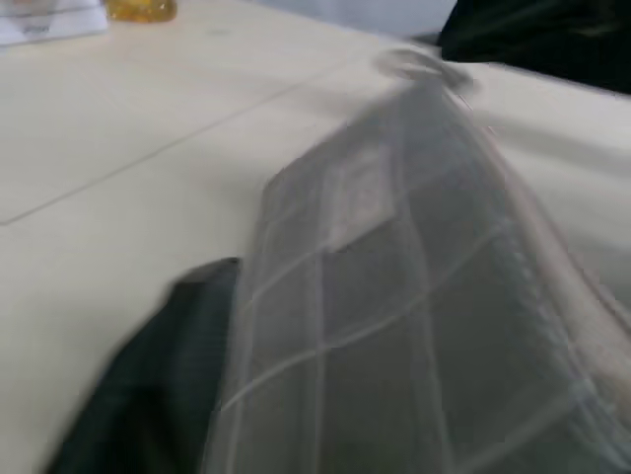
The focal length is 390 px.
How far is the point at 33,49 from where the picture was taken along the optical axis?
16.72 inches

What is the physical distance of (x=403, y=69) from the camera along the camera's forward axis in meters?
0.520

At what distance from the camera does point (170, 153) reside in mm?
280

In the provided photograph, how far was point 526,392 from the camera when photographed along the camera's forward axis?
2.90 inches

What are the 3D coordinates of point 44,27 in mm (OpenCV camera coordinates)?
(-310, -244, 441)

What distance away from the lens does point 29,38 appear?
1.430 feet

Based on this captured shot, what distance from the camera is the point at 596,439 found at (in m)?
0.065

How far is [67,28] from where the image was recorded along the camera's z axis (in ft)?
1.512

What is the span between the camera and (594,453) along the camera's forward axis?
2.50 inches

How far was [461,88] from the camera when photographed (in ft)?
1.578
